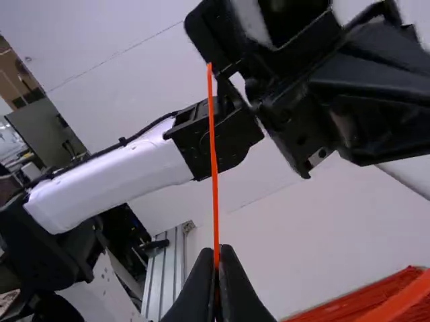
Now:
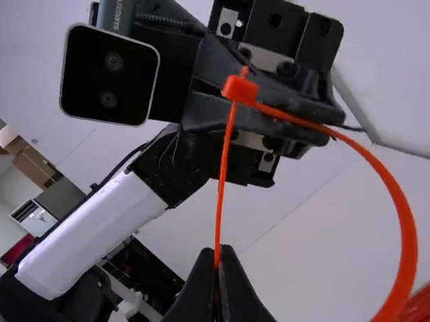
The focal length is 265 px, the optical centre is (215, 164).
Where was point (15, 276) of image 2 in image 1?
[24, 206]
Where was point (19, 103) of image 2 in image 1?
[19, 12]
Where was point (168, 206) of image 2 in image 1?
[193, 178]
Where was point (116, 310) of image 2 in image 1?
[104, 253]
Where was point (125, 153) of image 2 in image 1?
[124, 99]
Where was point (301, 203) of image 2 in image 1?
[277, 191]
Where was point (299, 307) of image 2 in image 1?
[254, 282]
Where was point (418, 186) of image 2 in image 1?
[385, 204]
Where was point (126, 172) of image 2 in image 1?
[165, 137]
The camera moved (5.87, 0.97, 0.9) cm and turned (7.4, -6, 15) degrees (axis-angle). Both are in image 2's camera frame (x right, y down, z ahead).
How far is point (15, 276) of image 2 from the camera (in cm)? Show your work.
In image 1: (24, 206)
Lens distortion: small
Corrected for the turn = (24, 206) rotated by (-7.4, 6, -15) degrees = (77, 282)
Shift in x = 77 - 15 = 62 px
Pixels from centre = 77 - 215 = -138 px
Depth = (focal length * move right - pixels from centre * move ahead) / shift = (265 * 5.87 - (-138) * 0.9) / 62 = (1555.55 - (-124.2)) / 62 = 1679.75 / 62 = 27.1 cm
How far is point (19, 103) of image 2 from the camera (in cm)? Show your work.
In image 1: (19, 12)
Lens distortion: small
Corrected for the turn = (19, 12) rotated by (-7.4, 6, -15) degrees = (43, 108)
Shift in x = 43 - 19 = 24 px
Pixels from centre = 43 - 215 = -172 px
Depth = (focal length * move right - pixels from centre * move ahead) / shift = (265 * 5.87 - (-172) * 0.9) / 24 = (1555.55 - (-154.8)) / 24 = 1710.35 / 24 = 71.3 cm
